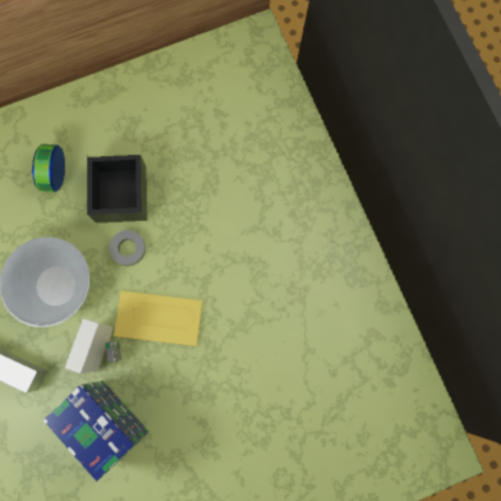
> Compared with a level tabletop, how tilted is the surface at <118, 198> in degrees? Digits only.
0
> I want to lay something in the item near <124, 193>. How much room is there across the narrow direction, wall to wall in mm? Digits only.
76
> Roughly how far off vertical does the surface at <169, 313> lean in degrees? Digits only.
90
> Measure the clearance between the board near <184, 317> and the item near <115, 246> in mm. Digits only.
46
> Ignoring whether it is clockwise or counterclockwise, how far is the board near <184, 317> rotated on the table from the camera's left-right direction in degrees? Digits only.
7
